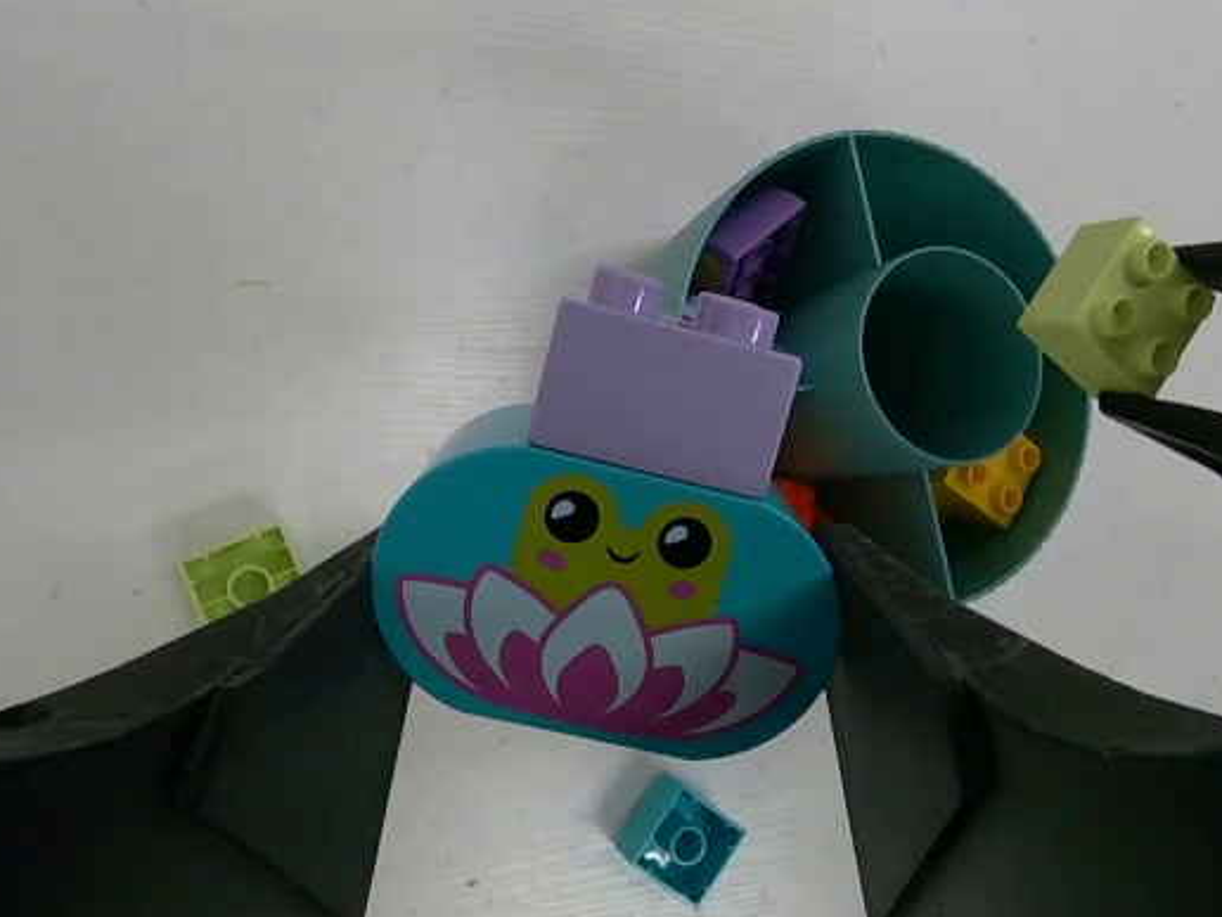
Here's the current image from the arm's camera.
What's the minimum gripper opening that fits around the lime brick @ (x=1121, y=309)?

3.6 cm

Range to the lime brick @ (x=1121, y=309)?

21.3 cm

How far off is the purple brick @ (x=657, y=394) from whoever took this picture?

11.6 cm

